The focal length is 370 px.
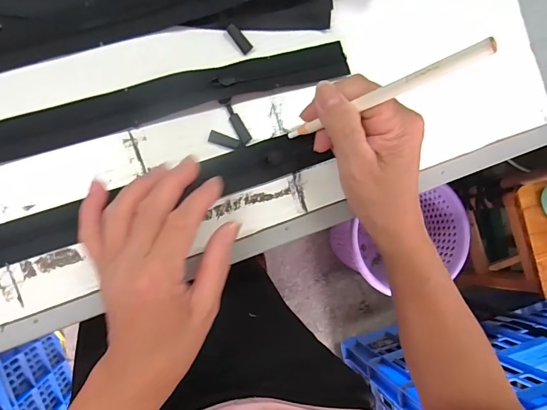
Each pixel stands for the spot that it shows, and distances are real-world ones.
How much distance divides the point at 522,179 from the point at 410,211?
1.851ft

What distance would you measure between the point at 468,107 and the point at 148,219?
1.000ft

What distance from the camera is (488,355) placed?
1.039 feet

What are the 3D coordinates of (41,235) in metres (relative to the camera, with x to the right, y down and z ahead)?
(-0.175, 0.024, 0.278)

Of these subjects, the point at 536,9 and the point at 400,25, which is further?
the point at 536,9

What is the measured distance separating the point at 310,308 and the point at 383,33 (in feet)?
2.705

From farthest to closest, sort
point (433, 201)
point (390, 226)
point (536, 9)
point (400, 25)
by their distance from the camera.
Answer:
1. point (433, 201)
2. point (536, 9)
3. point (400, 25)
4. point (390, 226)

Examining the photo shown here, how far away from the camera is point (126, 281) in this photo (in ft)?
0.721

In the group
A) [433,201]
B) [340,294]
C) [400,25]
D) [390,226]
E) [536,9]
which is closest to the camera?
[390,226]

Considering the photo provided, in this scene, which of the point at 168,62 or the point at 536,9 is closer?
the point at 168,62

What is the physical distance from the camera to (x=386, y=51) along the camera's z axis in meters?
0.335

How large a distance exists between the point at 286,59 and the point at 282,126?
55mm

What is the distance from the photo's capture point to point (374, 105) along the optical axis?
0.257 meters

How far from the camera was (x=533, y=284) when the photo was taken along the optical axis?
0.732m

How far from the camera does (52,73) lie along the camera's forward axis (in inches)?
11.37

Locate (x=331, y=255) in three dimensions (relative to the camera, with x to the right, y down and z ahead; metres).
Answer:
(0.164, 0.149, 1.066)

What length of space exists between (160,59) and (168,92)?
25mm

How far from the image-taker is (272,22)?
32.1 centimetres

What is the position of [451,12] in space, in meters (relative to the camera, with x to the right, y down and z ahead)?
(0.156, -0.166, 0.351)

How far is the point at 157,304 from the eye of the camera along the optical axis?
0.214 m

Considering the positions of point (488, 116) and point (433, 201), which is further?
point (433, 201)

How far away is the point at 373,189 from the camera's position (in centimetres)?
26.3

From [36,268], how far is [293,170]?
0.693ft
